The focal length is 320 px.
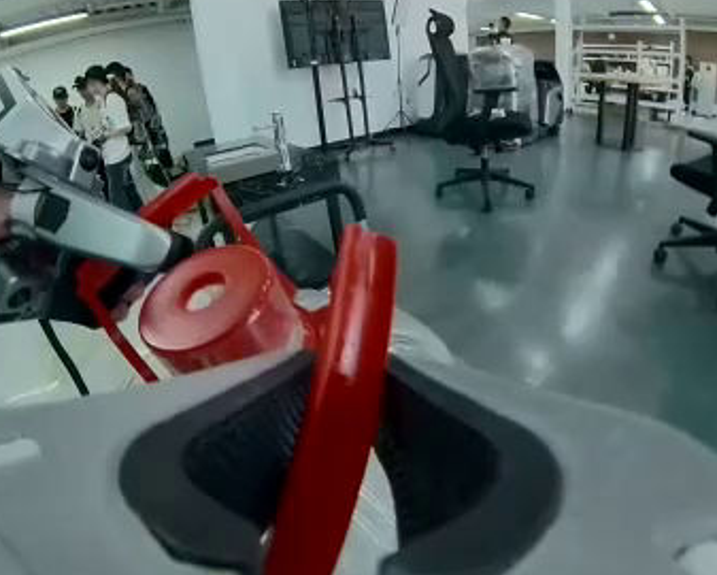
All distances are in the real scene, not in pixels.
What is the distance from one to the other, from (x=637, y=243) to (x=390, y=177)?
1817 mm

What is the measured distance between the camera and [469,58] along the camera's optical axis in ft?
8.44

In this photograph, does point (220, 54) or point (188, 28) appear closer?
point (220, 54)

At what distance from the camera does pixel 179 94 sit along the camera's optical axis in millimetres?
4142

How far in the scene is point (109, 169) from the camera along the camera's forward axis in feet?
6.84

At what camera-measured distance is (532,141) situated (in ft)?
10.07

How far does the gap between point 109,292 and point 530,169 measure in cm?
288.3

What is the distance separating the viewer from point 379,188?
2359 mm

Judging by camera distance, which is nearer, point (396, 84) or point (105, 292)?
point (105, 292)

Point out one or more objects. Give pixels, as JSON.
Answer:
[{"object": "cap", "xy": [220, 309]}]

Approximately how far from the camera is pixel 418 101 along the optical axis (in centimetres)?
364.5

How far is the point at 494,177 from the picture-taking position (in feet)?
6.42

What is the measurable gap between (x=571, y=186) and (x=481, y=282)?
4.512ft

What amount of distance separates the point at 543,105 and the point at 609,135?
3.268 ft

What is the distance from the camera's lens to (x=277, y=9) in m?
2.27

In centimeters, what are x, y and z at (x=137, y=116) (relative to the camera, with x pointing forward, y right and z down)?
(216.6, -195.7, -138.4)

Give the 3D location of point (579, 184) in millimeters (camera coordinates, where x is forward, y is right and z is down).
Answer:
(2009, 1636, -669)

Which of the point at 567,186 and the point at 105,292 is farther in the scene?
the point at 567,186
